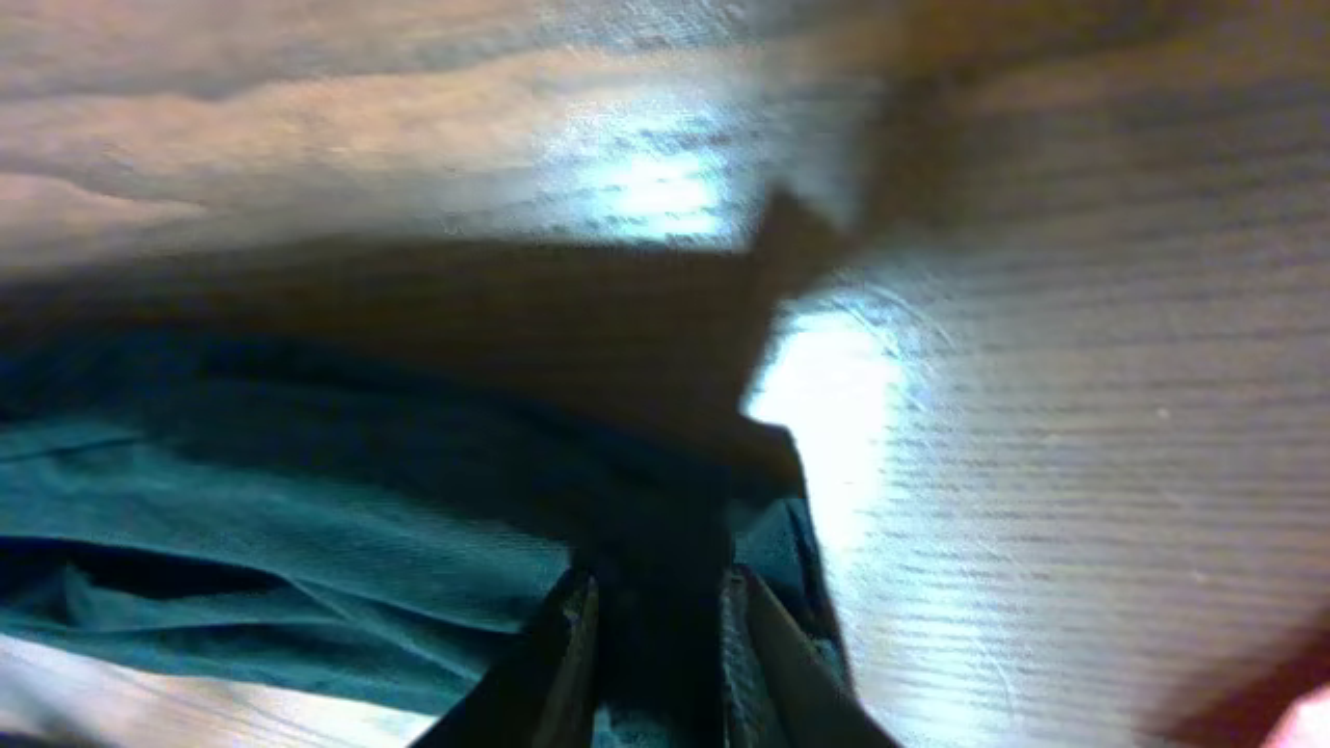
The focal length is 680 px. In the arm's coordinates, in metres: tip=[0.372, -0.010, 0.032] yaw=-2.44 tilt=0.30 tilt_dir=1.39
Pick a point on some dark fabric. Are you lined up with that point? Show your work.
Dark fabric: at (302, 520)
Going straight down, the gripper lands at: (714, 419)
Error right in the image ~ -0.078 m
Error up in the image ~ -0.020 m
Image right, in the arm's axes = (cos(yaw), sin(yaw)) = (cos(-2.44), sin(-2.44)) = (-0.764, -0.645)
Image up, in the arm's axes = (-sin(yaw), cos(yaw)) = (0.645, -0.764)
Move = error right * image right + error up * image up = -0.078 * (-0.764, -0.645) + (-0.020) * (0.645, -0.764) = (0.047, 0.066) m
Goal = tip + move = (0.372, -0.010) + (0.047, 0.066) = (0.419, 0.056) m
Distance to move = sqrt(0.047**2 + 0.066**2) = 0.081 m
Lined up (within 0.02 m)? 0.081 >= 0.02, so no
